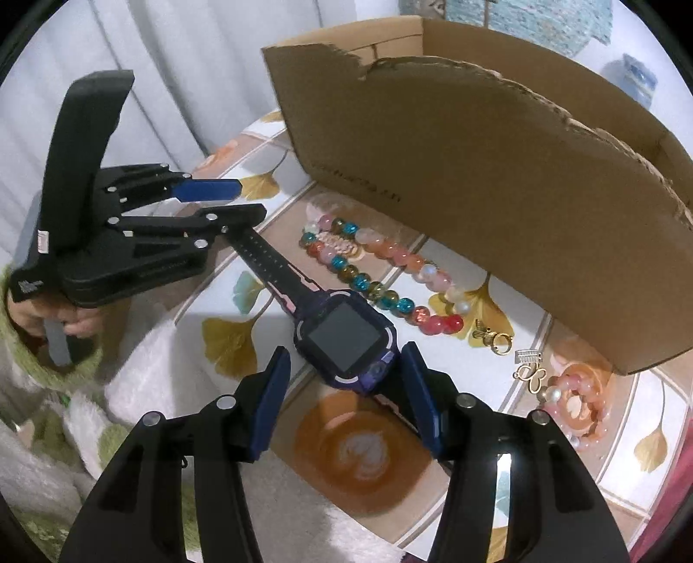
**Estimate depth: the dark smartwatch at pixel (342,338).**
124mm.

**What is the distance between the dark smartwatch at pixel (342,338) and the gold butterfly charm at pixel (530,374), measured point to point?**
110mm.

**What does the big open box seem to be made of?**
Brown corrugated cardboard

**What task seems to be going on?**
Someone seems to be using hand-held grippers to handle a watch beside a box, perhaps to put it away.

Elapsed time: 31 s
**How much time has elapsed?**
31 seconds have elapsed.

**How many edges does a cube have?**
A cube has 12 edges.

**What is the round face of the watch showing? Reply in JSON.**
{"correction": "The watch face is squarish, not round, and its screen looks blank."}

